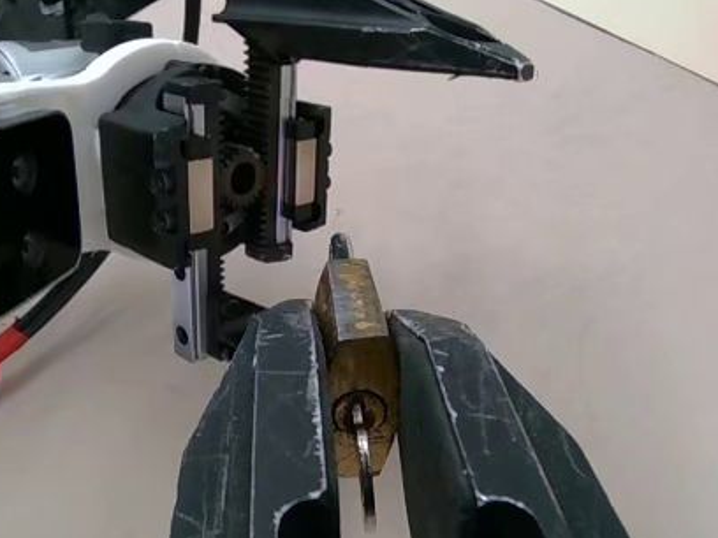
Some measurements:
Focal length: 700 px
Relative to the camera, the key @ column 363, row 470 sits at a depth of 0.09 m.
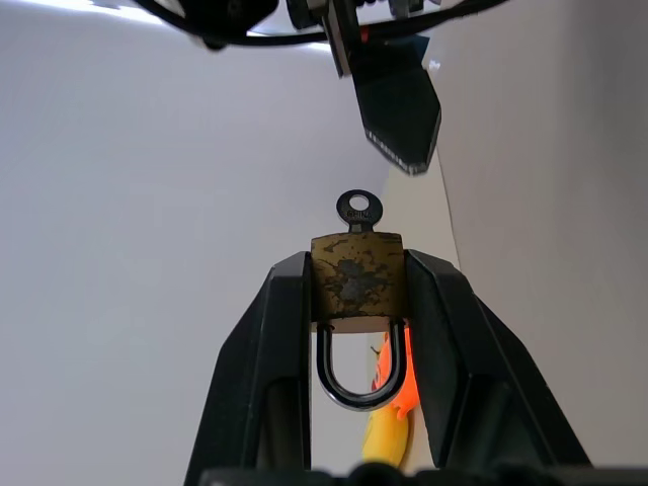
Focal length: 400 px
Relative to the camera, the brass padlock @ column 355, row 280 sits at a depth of 0.09 m.
